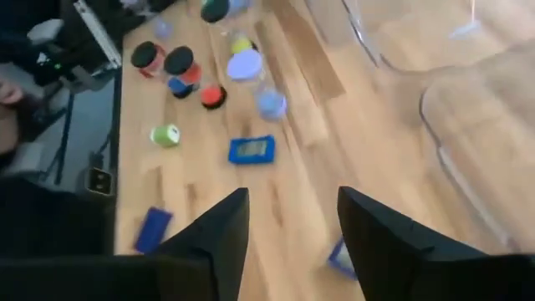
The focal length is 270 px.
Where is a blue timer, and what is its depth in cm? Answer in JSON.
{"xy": [252, 150], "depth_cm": 37.1}
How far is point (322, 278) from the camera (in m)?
0.285
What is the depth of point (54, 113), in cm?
229.3
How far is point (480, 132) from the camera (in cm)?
28.2
